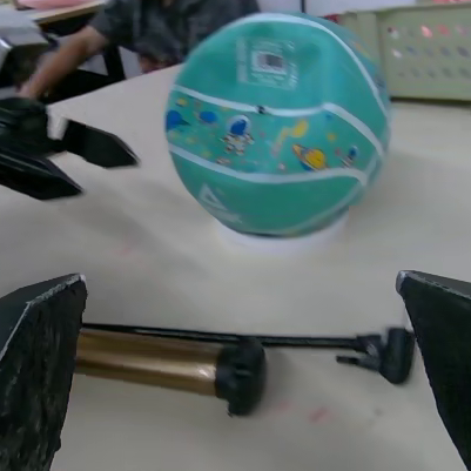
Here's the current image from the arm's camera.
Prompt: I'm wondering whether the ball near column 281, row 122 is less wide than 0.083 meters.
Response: nope

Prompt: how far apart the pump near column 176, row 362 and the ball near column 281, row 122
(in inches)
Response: 6.8 inches or so.

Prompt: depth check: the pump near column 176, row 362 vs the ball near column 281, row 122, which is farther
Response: The ball is the more distant one.

